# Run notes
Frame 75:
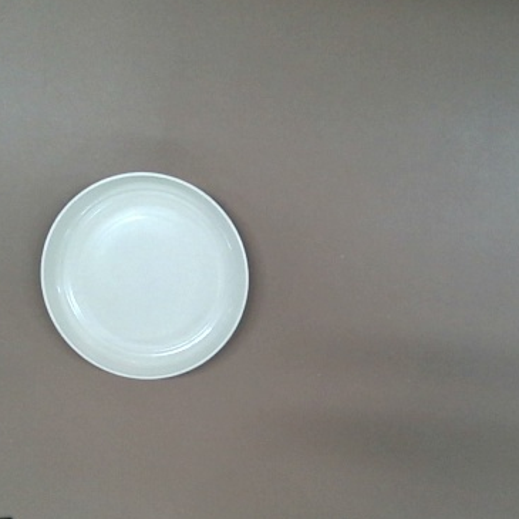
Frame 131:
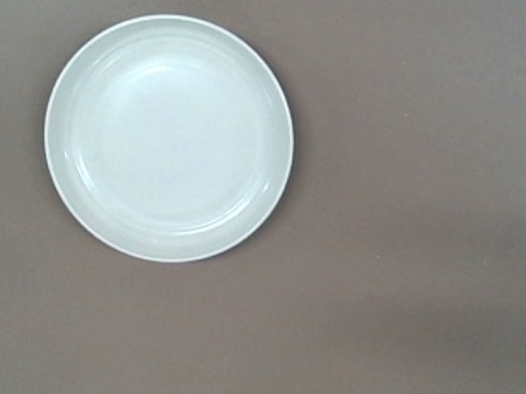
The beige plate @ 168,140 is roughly 7.9in across.
